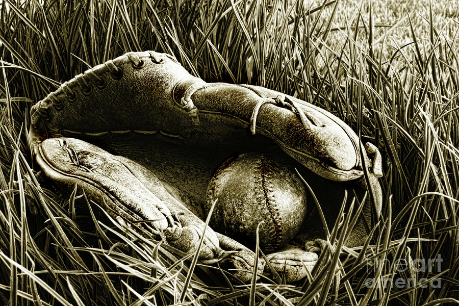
(1) How wide should I open the fingers to get around the baseball? (in mm) A rough figure will do.
Solution: 72 mm.
(2) What is the maximum extent of the baseball glove? (in mm) A rough figure will do.
Solution: 265 mm.
(3) What is the depth value of the baseball glove? (in mm) A rough figure will do.
Solution: 523 mm.
